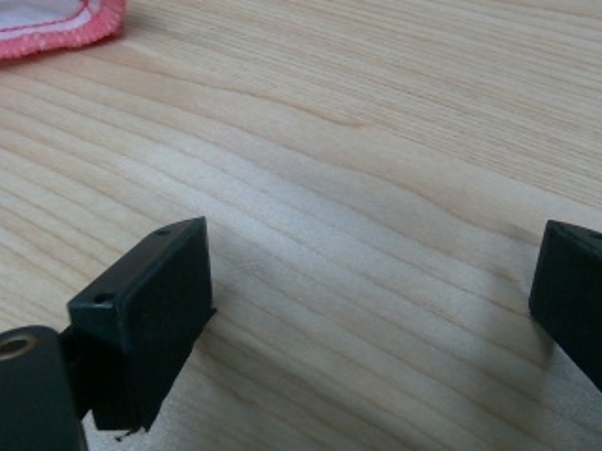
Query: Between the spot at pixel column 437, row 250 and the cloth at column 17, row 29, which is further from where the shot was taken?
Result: cloth at column 17, row 29
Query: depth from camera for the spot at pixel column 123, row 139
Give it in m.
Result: 0.129
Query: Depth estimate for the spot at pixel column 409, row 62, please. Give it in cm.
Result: 13.8
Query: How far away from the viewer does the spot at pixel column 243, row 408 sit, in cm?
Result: 9.1
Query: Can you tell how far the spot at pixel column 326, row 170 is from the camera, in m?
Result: 0.119
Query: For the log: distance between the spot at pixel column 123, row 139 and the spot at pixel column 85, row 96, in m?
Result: 0.025
